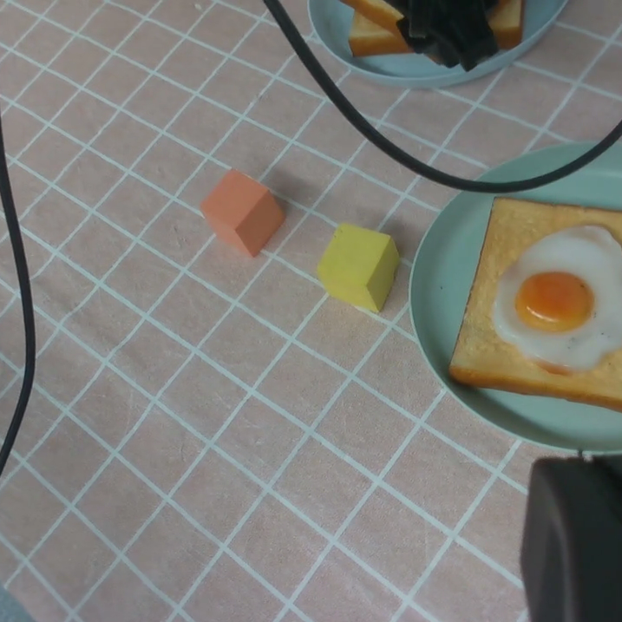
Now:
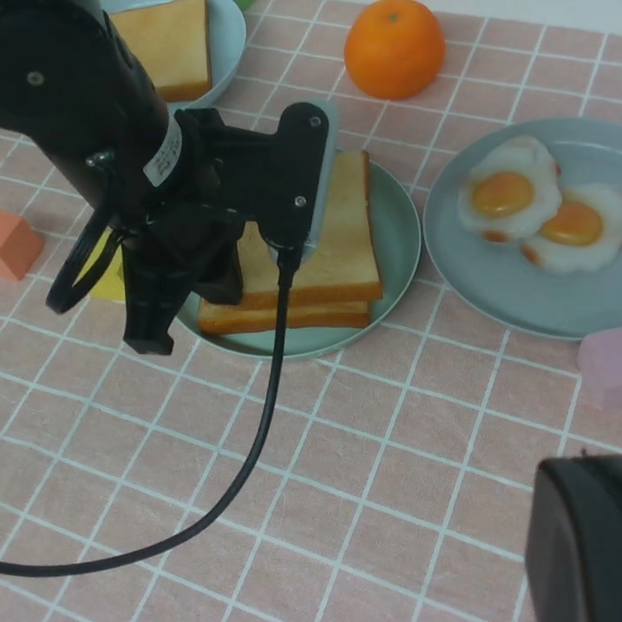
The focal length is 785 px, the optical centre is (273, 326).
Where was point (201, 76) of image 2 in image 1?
[513, 24]
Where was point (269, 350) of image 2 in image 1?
[539, 429]
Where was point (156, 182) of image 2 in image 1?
moved
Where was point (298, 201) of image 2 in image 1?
moved
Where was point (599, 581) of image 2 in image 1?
on the gripper
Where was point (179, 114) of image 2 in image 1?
moved
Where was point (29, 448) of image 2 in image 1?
[238, 468]
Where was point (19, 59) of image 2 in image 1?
moved
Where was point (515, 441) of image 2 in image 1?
out of view
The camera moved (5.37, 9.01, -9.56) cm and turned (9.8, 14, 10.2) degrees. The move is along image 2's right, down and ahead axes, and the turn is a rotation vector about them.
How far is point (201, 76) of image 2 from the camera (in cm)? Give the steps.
Match in image 1: (513, 24)
Lens distortion: small
Corrected for the turn = (513, 24) rotated by (-9.8, -14, -10.2) degrees = (268, 160)
Shift in y = 160 - 76 = 84 px
Pixels from centre = 160 - 326 = -166 px
Depth = (focal length * move down - pixels from centre * move ahead) / shift = (785 * 9.01 - (-166) * (-9.56)) / 84 = (7072.85 - 1586.96) / 84 = 5485.89 / 84 = 65.3 cm
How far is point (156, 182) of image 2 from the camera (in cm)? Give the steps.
Match in image 1: it moved, so can't triangulate
Depth ~ 35.9 cm
